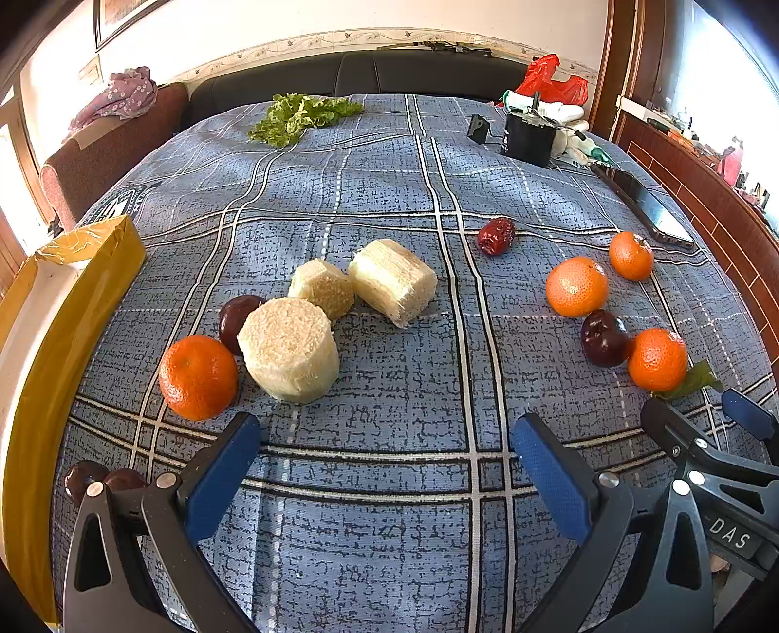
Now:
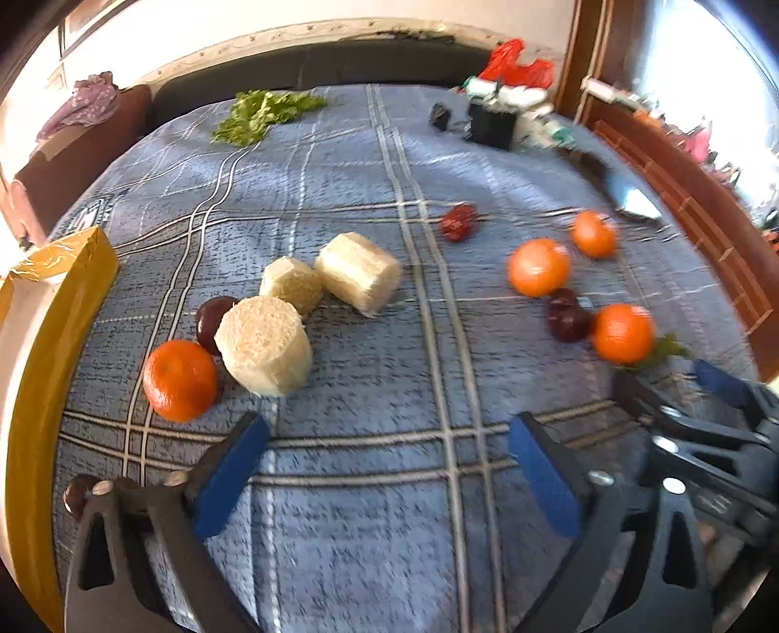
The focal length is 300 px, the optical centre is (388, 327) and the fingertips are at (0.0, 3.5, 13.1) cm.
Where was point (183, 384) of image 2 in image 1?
[201, 381]
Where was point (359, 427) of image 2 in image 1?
[381, 442]
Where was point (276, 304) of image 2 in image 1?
[305, 307]
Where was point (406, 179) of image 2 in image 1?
[443, 189]
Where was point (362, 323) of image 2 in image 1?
[393, 333]
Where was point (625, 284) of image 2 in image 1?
[659, 308]
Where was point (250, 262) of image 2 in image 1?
[280, 262]
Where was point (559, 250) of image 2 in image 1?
[597, 269]
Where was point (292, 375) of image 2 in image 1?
[316, 382]
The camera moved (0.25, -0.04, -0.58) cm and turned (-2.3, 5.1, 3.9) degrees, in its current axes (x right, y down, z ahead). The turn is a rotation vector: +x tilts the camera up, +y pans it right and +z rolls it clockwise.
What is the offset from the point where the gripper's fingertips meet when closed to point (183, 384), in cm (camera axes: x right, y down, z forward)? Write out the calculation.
Same point in image 1: (201, 381)
Lens distortion: too large to triangulate
Depth by eye ≈ 9.7 cm
Right of the camera ≈ -8.1 cm
Down from the camera ≈ 2.3 cm
From the fingertips = (right, down, depth) - fingertips = (-8.1, 2.3, 9.7) - (0.0, 3.5, 13.1) = (-8.1, -1.2, -3.4) cm
Would closing now pinch that exact spot? no
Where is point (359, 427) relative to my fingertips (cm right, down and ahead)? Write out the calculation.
Same point in image 1: (381, 442)
Lens distortion: small
With the camera's turn undone = (381, 442) rotated by (2.3, -5.1, -3.9) degrees = (362, 430)
Disparity in x = 362 - 359 = 3 px, too small to triangulate
Depth by eye ≈ 11.6 cm
Right of the camera ≈ -1.2 cm
Down from the camera ≈ 4.0 cm
From the fingertips = (right, down, depth) - fingertips = (-1.2, 4.0, 11.6) - (0.0, 3.5, 13.1) = (-1.2, 0.5, -1.5) cm
Would closing now pinch that exact spot? yes
